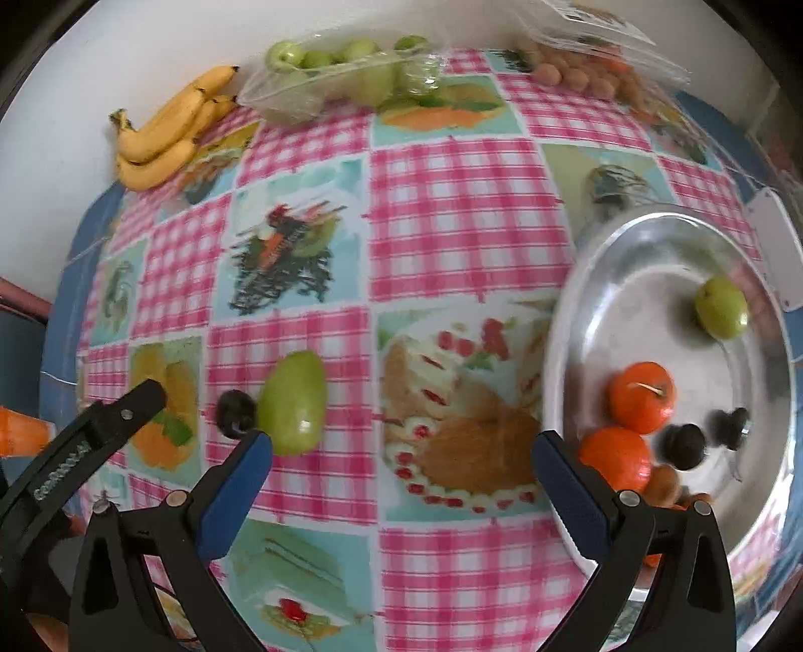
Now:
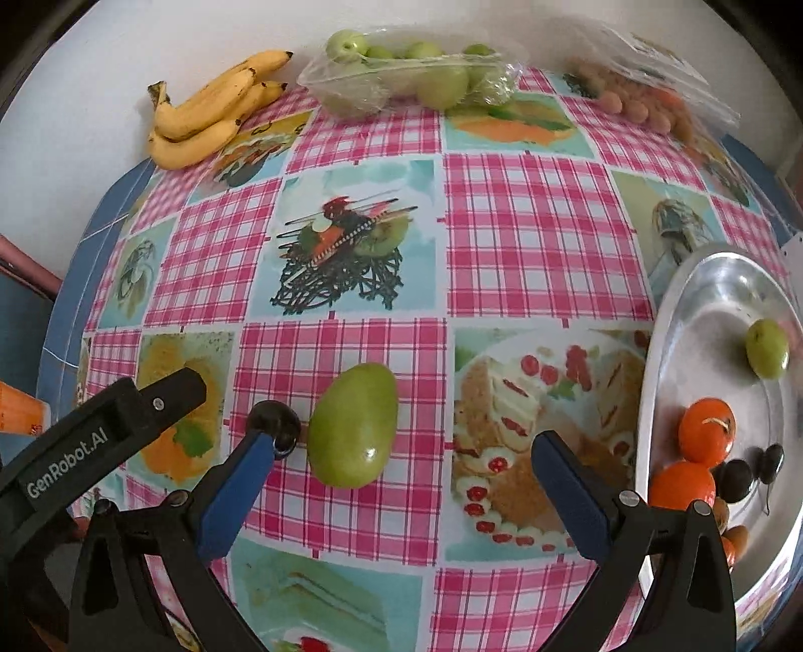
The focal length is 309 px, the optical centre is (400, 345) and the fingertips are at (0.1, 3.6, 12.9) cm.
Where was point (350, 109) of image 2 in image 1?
[288, 119]
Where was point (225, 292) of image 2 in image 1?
[193, 301]
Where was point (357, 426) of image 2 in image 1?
[294, 404]
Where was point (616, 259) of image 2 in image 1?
[540, 231]
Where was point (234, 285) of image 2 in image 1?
[199, 294]
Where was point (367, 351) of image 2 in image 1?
[305, 340]
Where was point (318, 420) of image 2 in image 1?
[265, 402]
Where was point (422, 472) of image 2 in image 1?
[355, 441]
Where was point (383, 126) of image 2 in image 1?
[320, 130]
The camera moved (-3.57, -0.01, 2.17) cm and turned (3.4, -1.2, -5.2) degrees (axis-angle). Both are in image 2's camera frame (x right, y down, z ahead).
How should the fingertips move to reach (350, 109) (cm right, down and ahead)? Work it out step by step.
Same point in image 1: (288, 119)
Lens distortion: too large to triangulate
Depth by eye ~ 19.9 cm
Right of the camera ~ -4.1 cm
Down from the camera ~ -19.7 cm
Offset = (right, down, depth) - fingertips = (-4.1, -19.7, 19.9) - (0.1, 3.6, 12.9) = (-4.2, -23.3, 7.0) cm
Would the fingertips close on that exact spot? no
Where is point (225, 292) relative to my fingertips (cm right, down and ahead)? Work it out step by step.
Same point in image 1: (193, 301)
Lens distortion: too large to triangulate
Depth by eye ~ 18.7 cm
Right of the camera ~ -12.1 cm
Down from the camera ~ -3.6 cm
Offset = (right, down, depth) - fingertips = (-12.1, -3.6, 18.7) - (0.1, 3.6, 12.9) = (-12.2, -7.2, 5.8) cm
Would the fingertips close on that exact spot? no
